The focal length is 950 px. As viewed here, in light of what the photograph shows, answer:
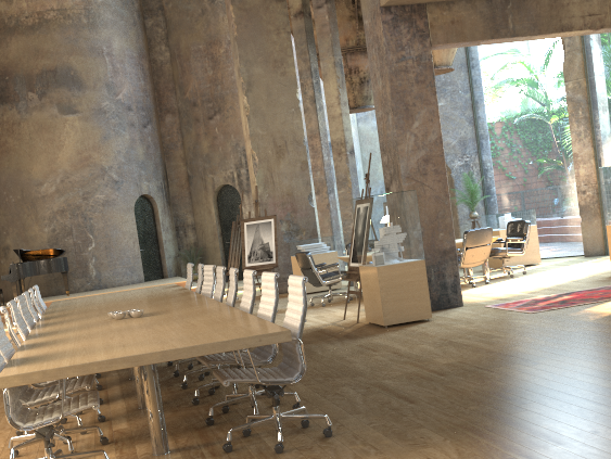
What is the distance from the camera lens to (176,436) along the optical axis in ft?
21.5

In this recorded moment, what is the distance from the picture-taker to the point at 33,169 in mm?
24164

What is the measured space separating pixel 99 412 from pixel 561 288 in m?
7.35

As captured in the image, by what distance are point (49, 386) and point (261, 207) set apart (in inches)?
465

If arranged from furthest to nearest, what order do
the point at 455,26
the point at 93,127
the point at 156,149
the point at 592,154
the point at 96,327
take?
the point at 156,149 → the point at 93,127 → the point at 592,154 → the point at 455,26 → the point at 96,327

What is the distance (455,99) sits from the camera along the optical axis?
19084 millimetres

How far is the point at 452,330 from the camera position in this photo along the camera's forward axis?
33.0 feet

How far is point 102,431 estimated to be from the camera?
280 inches

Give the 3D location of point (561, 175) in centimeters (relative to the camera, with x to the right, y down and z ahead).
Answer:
(1017, -214, 3798)

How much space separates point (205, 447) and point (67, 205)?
1897cm

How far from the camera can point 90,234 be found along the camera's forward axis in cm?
2427

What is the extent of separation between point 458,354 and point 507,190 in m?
28.7

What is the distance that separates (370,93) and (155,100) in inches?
298

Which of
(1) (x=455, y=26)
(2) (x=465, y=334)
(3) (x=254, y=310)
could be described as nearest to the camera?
(2) (x=465, y=334)

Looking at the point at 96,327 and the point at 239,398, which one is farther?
the point at 96,327

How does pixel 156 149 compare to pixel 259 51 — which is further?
pixel 156 149

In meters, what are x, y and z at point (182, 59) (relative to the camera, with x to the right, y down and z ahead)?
(-3.32, -4.59, 26.22)

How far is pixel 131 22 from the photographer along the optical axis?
1011 inches

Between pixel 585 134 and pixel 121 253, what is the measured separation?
12432mm

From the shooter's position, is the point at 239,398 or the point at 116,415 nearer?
the point at 239,398

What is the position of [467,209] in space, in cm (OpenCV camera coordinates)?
(323, -38, 1908)

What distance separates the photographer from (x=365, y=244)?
162 ft

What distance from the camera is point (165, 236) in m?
25.8
